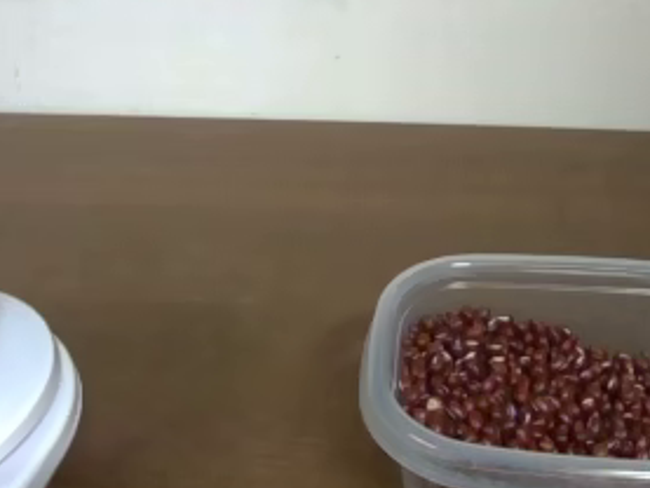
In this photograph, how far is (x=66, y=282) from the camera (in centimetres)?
44.7

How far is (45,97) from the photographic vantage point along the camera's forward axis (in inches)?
25.81

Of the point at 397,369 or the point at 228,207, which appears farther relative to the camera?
the point at 228,207

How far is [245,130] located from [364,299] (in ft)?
0.817

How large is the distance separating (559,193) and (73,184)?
33.6 cm

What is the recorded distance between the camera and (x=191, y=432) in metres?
0.340

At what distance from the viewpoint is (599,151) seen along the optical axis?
56.6 centimetres

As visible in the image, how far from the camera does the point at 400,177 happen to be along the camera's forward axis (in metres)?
0.540

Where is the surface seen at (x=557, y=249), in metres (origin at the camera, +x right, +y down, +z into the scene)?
(0.142, 0.004, 0.453)

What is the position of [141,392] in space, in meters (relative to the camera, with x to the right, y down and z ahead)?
(-0.085, 0.070, 0.363)

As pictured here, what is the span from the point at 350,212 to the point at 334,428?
0.195 m

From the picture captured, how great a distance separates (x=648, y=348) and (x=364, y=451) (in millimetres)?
128

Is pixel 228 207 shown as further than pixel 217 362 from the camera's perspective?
Yes

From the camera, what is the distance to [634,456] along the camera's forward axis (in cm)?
26.6

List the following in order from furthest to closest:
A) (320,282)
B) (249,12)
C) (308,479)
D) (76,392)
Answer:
1. (249,12)
2. (320,282)
3. (76,392)
4. (308,479)

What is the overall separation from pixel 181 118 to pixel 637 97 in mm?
365

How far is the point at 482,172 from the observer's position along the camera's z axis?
21.34 inches

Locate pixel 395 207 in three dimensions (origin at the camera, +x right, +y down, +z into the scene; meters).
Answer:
(0.048, -0.023, 0.504)

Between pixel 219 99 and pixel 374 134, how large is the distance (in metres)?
0.131

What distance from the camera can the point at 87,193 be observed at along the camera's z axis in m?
0.539

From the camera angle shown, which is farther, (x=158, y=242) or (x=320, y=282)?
(x=158, y=242)

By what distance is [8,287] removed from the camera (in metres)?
0.445

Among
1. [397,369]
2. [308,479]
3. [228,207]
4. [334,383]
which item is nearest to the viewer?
[397,369]
